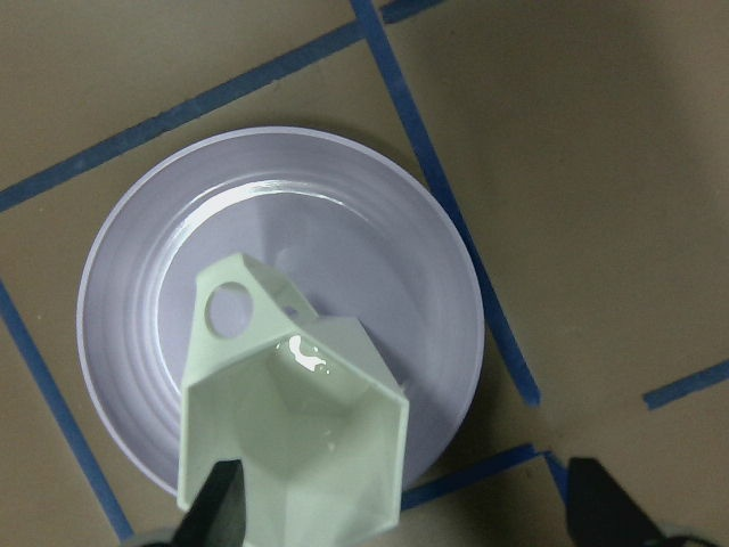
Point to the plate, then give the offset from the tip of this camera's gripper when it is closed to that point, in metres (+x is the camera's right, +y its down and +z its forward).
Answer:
(376, 228), offset (-0.008, -0.081, 0.110)

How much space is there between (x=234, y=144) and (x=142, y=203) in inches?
2.14

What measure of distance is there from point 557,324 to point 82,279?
242 millimetres

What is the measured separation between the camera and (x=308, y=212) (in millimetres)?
272

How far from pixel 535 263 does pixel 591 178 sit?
5.2 cm

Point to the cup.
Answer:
(296, 446)

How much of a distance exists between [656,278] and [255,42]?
0.788 ft

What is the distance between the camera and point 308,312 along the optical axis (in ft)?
0.885

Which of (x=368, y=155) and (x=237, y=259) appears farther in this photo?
(x=368, y=155)

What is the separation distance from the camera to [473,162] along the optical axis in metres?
0.271

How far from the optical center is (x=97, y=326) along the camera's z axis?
266mm

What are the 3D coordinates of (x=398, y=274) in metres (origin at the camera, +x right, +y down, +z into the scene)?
(0.015, 0.001, 0.274)

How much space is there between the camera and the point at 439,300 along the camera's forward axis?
0.271 meters

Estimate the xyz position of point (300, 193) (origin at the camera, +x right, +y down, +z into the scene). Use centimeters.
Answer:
(-3.5, -4.1, 26.9)

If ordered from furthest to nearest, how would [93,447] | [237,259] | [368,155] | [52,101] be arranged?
[93,447] > [52,101] > [368,155] > [237,259]

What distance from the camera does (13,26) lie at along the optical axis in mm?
267

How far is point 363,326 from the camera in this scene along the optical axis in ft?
0.911

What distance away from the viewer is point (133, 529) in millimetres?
298

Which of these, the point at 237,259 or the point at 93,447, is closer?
the point at 237,259
